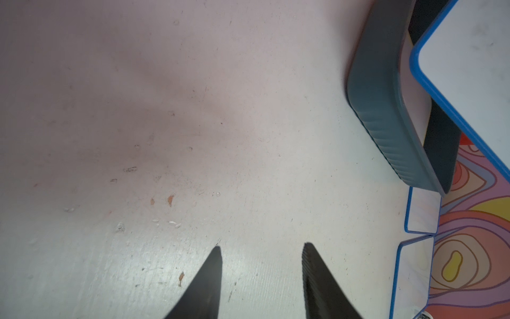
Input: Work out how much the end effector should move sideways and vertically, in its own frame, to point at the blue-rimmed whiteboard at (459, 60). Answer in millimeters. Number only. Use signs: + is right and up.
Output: 205, 89
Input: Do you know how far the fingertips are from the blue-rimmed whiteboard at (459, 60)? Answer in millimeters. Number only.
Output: 263
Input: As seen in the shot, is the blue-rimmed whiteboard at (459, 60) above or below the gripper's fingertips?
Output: above
